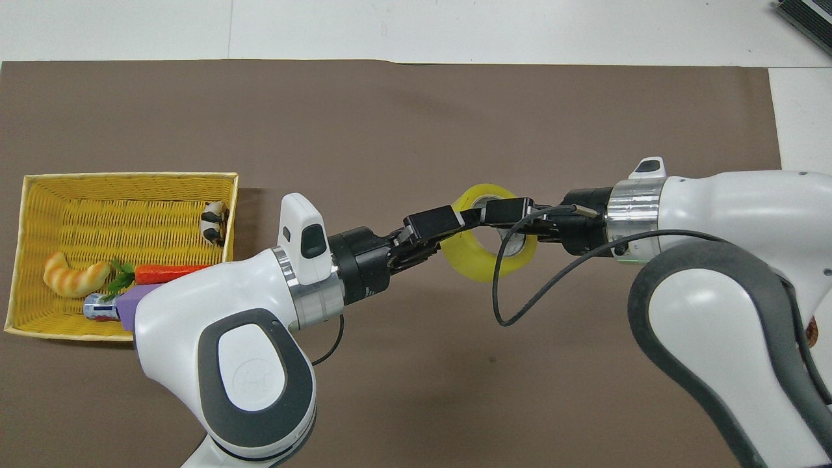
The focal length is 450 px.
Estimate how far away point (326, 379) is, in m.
0.843
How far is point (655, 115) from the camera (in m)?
0.925
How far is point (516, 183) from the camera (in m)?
0.897
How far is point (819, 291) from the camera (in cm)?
34.7
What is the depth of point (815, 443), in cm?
26.5
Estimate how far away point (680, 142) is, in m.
0.908
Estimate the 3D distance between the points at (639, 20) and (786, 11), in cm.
30.8
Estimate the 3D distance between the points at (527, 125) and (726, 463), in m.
0.740
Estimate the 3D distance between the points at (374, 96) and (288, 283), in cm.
60.6
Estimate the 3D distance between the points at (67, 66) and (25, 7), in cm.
17.4
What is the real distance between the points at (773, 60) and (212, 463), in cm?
123.0
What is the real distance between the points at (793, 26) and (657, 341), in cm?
103.4
